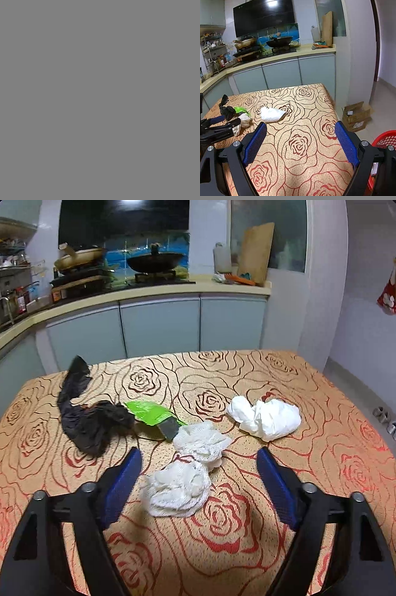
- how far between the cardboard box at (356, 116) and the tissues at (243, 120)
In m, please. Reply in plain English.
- Roughly 0.903 m.
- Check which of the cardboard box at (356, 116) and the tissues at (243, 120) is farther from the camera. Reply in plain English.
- Probably the cardboard box.
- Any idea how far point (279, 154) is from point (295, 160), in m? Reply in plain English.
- roughly 0.043 m
